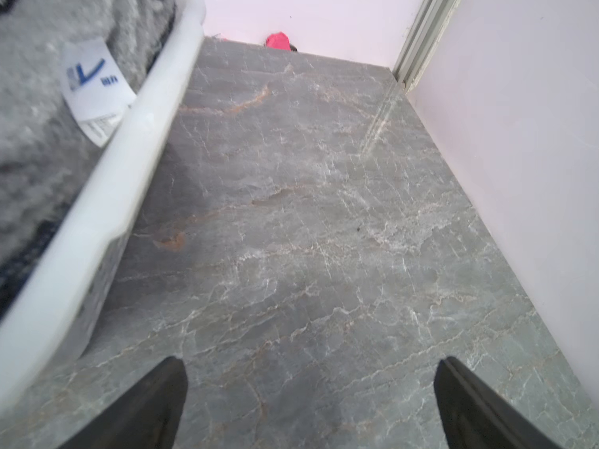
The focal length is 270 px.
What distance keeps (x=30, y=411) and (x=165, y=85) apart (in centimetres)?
16.3

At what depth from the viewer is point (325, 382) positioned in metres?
0.170

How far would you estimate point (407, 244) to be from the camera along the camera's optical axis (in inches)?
9.82

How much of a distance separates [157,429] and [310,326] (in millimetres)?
117

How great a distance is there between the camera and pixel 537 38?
12.04 inches

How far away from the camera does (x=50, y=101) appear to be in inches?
3.88

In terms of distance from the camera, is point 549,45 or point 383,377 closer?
point 383,377

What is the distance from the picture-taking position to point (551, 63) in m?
0.290

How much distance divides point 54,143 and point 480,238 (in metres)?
0.334

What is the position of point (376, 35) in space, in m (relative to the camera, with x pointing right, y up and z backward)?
(0.127, 0.289, -0.436)

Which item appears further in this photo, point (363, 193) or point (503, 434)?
point (363, 193)

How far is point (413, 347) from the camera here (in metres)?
0.196

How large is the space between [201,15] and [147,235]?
0.143 m

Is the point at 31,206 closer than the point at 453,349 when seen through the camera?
Yes

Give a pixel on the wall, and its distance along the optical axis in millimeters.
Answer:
(563,156), 273 millimeters

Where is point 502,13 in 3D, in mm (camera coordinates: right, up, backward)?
(261, 252, -335)

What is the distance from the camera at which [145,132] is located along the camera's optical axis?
0.113 metres

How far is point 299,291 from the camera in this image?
0.200 m

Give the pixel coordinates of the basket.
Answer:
[131, 156]
